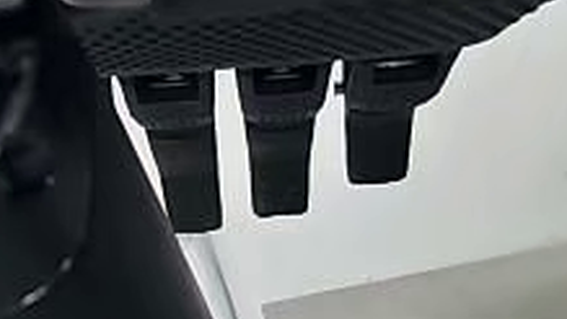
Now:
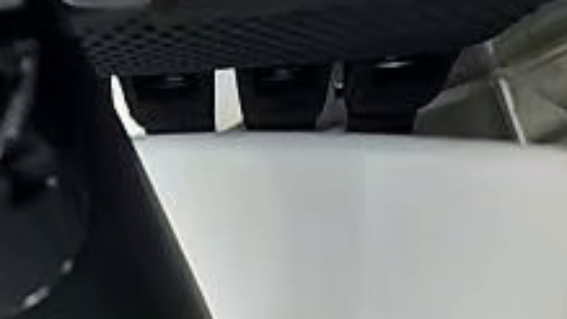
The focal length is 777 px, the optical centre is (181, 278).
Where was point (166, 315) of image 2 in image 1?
on the gripper
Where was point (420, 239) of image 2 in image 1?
out of view
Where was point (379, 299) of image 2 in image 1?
out of view
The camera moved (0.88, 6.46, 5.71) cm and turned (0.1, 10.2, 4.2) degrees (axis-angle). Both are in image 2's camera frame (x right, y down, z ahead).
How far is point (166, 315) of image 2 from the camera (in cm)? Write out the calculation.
In image 1: it moves with the camera, so can't triangulate
Depth ≈ 7.2 cm
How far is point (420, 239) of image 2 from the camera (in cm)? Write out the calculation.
In image 1: out of view, so can't triangulate
Depth ≈ 11.6 cm
